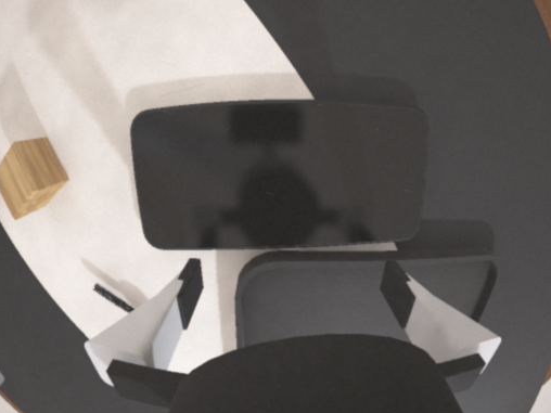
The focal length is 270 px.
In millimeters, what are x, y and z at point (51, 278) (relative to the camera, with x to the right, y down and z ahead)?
(-155, 49, 140)

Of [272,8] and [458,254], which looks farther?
[458,254]

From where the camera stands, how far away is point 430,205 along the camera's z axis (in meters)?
0.134

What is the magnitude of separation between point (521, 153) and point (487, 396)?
31.0 cm

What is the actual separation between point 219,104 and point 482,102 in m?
0.144

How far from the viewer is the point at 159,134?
4.38 inches

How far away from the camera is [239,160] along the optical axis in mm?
116

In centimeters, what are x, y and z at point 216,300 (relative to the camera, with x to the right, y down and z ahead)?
(-3.3, 5.3, 14.6)

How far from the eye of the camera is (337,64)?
113 mm

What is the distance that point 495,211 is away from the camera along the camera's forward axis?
0.451 ft

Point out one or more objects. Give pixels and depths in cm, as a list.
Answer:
- tray (351, 291): 14.3 cm
- block (29, 176): 9.3 cm
- phone (279, 173): 11.8 cm
- bolt (112, 298): 13.5 cm

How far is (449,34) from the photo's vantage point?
0.351 ft

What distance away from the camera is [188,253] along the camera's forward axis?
13.7 centimetres

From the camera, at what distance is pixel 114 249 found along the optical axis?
0.443 ft

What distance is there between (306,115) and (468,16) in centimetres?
12.2

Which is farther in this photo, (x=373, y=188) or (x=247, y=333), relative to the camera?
(x=247, y=333)

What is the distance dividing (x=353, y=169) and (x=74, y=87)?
150 mm
